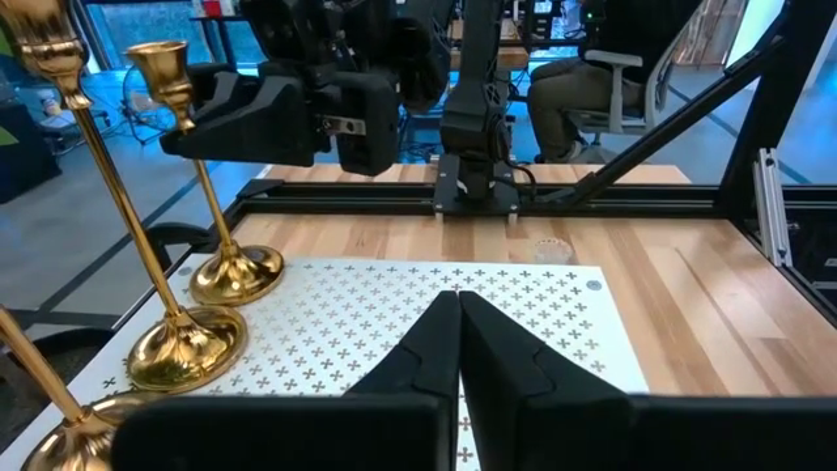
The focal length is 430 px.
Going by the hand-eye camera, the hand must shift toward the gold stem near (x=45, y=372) down.
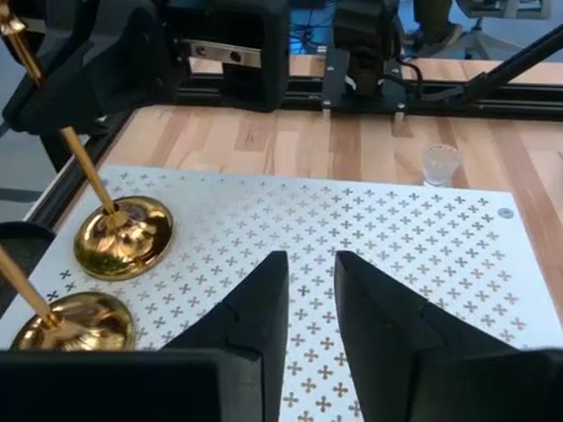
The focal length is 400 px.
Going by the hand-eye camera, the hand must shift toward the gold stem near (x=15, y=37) up.
